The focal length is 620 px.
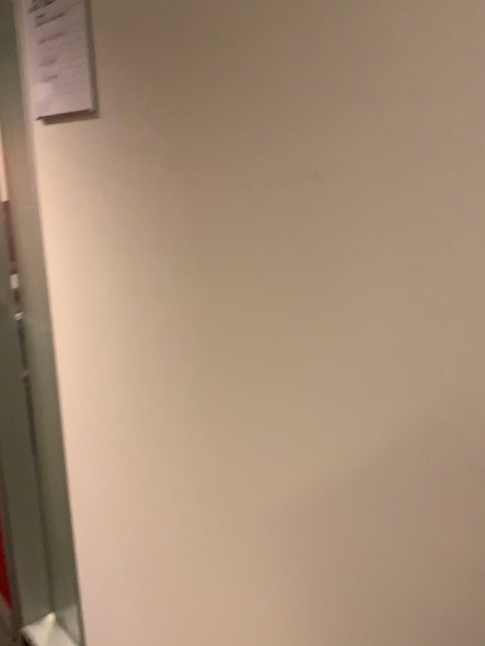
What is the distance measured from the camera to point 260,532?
2.66ft

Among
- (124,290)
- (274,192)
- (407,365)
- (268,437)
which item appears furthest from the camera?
(124,290)

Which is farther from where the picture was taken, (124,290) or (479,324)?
(124,290)

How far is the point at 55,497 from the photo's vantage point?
173 centimetres

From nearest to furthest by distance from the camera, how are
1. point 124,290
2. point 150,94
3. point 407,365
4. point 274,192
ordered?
point 407,365, point 274,192, point 150,94, point 124,290

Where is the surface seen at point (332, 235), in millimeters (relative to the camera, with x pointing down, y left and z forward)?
(-88, -90, 618)

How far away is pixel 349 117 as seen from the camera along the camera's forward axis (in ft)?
1.88

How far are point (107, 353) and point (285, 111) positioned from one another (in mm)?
581

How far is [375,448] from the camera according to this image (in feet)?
2.06

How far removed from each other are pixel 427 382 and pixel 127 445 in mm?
650

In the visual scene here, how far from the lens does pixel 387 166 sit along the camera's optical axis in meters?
0.55

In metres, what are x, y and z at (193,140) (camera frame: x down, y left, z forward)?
(-0.23, 0.06, 0.76)

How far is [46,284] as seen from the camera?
1272mm

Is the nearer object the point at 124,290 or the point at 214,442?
the point at 214,442

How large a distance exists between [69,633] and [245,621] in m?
1.17

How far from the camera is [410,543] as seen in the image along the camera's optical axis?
0.62 metres

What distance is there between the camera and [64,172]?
107cm

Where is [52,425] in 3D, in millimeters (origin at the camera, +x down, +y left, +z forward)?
(279, 517, 1690)

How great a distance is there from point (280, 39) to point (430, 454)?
0.43 m

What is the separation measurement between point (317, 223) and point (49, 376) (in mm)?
1212

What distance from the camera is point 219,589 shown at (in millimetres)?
923

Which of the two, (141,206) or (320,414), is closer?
(320,414)

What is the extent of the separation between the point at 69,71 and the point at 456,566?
0.88 meters
